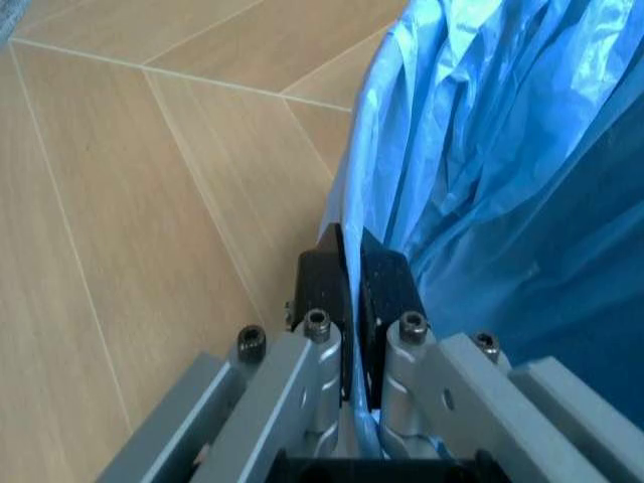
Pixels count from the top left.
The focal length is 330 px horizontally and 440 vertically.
Estimate depth: the point at [204, 128]. Use centimeters.
41.2
When you look at this photo, can you tell me which of the two, the point at [220, 85] or the point at [64, 345], is positioned farther away from the camera that took it?
point at [220, 85]
Where along the depth axis is the point at [295, 235], counting from the camera? Use centimeters.
36.4
